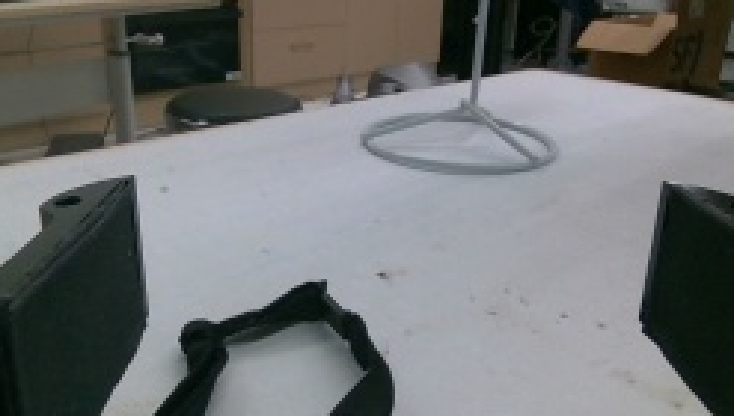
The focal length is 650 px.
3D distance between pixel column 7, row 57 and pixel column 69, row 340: 250.3 cm
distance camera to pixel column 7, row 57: 218.0 cm
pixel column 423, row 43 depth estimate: 356.7 cm
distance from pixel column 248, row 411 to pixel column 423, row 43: 352.3 cm
